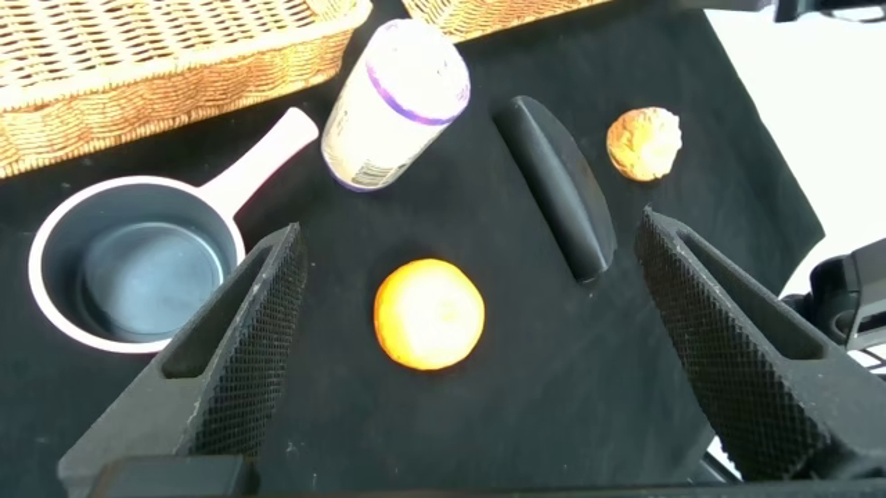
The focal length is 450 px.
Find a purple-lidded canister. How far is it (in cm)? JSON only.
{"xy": [404, 96], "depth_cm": 24.3}
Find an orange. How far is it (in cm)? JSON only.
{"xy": [429, 299], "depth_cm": 28.4}
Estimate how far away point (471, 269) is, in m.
0.357
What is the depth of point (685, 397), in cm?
43.6
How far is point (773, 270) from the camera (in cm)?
57.4
